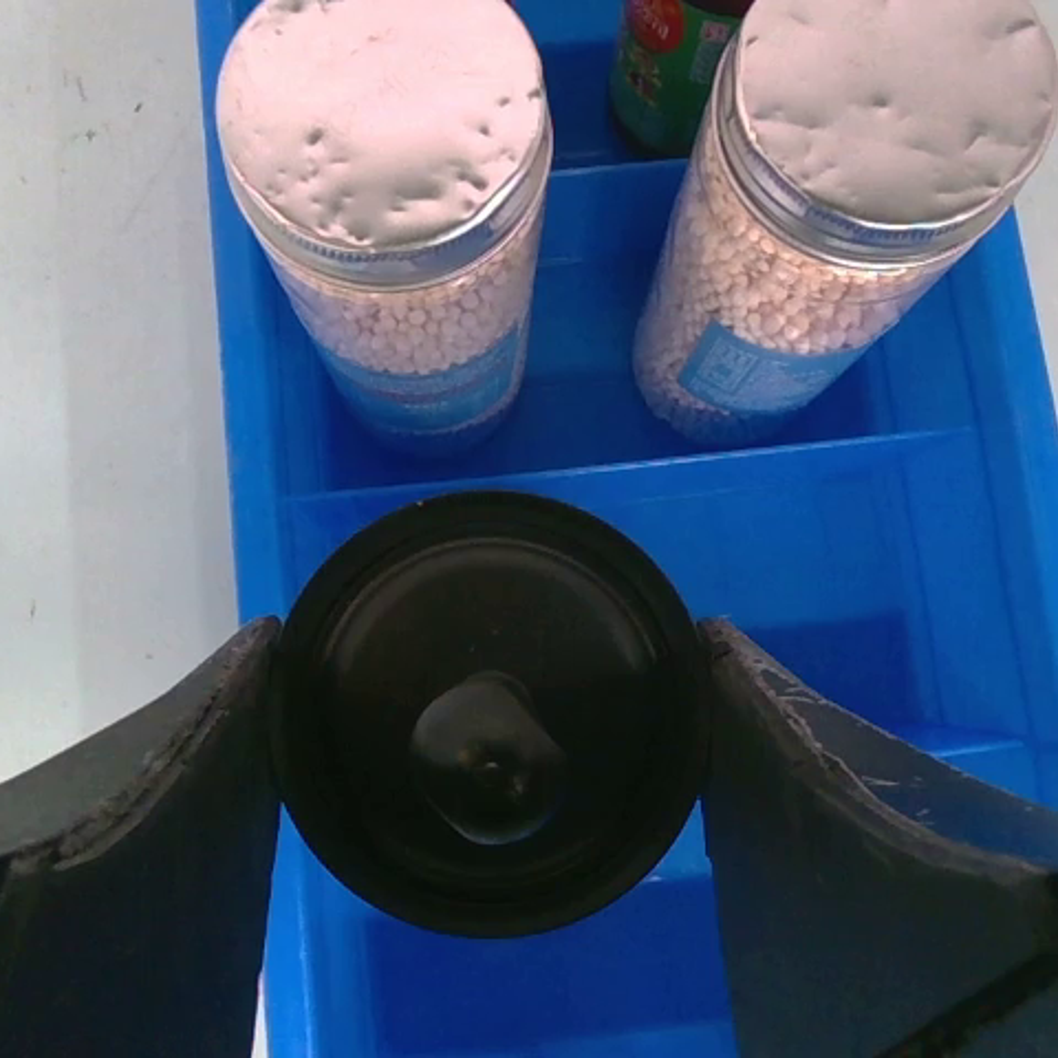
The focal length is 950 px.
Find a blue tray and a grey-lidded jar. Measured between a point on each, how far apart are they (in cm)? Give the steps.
Blue tray: at (869, 538), depth ≈ 30.2 cm
Grey-lidded jar: at (876, 133), depth ≈ 16.1 cm
Difference across the image ≈ 8.8 cm
Depth difference = 30.2 − 16.1 = 14.1 cm
Total distance = √(difference across the image² + depth difference²) = √(8.8² + 14.1²) = 16.6 cm
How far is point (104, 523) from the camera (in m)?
0.31
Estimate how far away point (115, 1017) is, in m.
0.07
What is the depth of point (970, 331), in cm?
24.1
